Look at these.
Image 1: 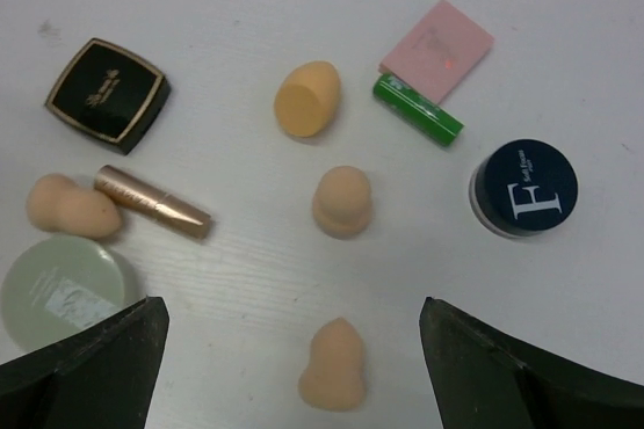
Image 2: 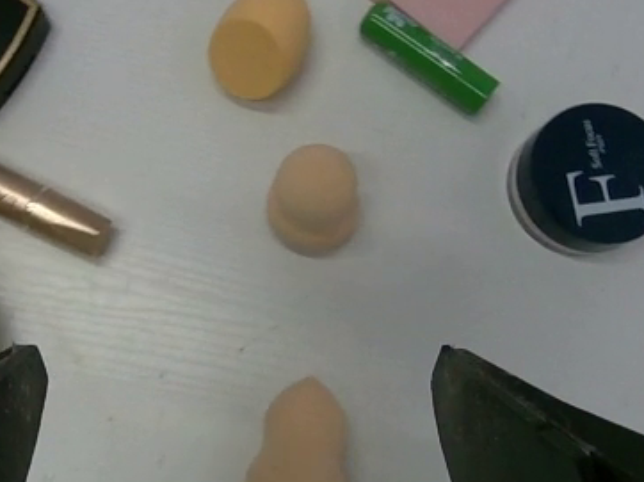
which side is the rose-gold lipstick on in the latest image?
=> left
